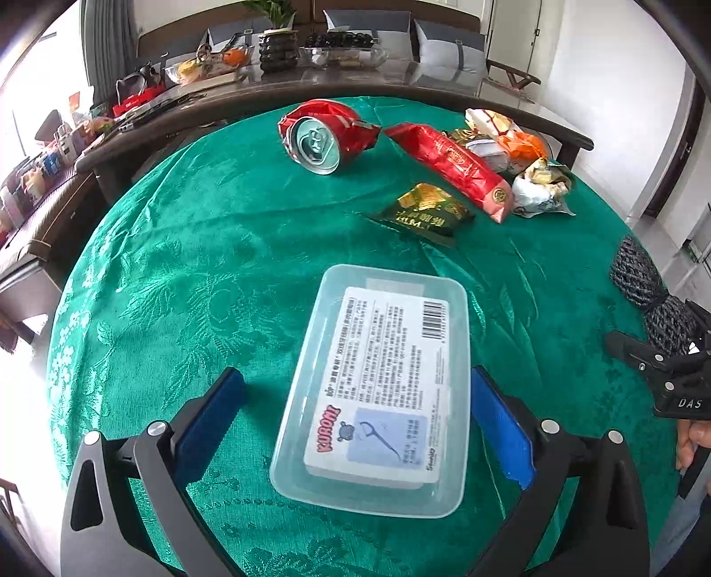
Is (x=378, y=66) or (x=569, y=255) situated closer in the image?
(x=569, y=255)

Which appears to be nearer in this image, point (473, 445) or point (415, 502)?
point (415, 502)

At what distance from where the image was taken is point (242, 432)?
98 mm

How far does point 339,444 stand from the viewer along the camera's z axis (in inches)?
2.84

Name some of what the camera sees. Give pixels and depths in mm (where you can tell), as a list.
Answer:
- crushed red can [320, 136]: 186 mm
- red wrapper [449, 164]: 195 mm
- green-gold snack packet [422, 213]: 157 mm
- clear plastic box [378, 391]
- dark wooden side table [311, 76]: 420 mm
- green tablecloth [187, 266]: 149 mm

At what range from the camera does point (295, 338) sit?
4.92 inches

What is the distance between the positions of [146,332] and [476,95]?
0.651 metres

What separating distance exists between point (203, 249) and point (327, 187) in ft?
0.339

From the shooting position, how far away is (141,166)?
677mm

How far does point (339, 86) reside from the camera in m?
0.356

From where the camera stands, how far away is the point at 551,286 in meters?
0.153

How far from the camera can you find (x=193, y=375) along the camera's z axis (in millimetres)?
110

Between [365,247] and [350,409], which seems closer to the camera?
[350,409]

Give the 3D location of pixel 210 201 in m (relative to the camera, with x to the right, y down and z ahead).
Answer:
(-0.116, -0.077, 0.188)

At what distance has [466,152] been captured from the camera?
18.6cm

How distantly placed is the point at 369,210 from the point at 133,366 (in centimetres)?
18.0

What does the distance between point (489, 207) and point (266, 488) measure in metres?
0.225

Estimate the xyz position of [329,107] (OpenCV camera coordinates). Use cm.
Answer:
(-2.3, -16.4, 19.3)
